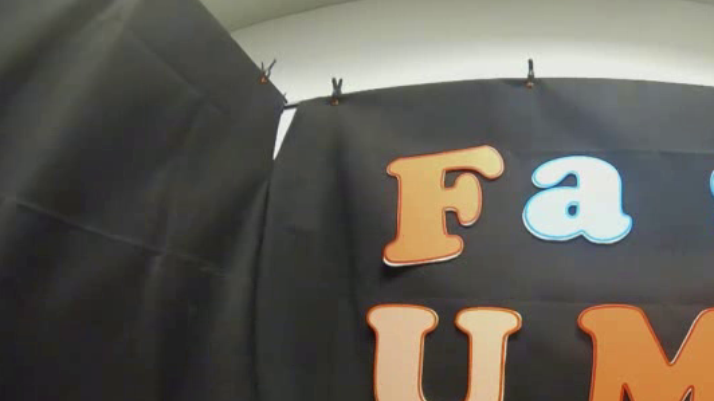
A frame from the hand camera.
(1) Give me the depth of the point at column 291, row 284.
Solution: Around 0.991 meters.
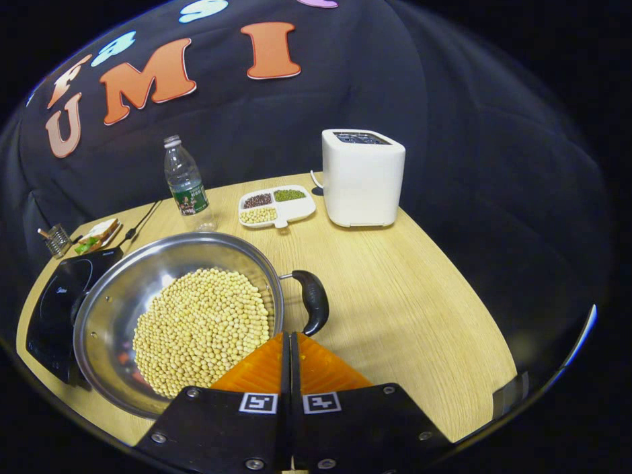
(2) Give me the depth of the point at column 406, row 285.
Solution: Around 0.265 meters.
